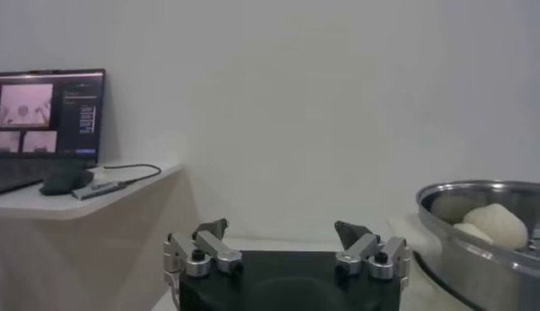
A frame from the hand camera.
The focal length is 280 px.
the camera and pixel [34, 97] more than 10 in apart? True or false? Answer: true
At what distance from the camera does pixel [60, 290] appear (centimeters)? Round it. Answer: around 87 cm
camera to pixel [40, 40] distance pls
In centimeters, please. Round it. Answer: around 78 cm
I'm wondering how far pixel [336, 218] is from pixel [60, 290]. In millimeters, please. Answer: around 895 mm
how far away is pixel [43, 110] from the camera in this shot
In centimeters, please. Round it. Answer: around 76 cm
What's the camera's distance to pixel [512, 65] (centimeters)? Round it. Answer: around 58 cm
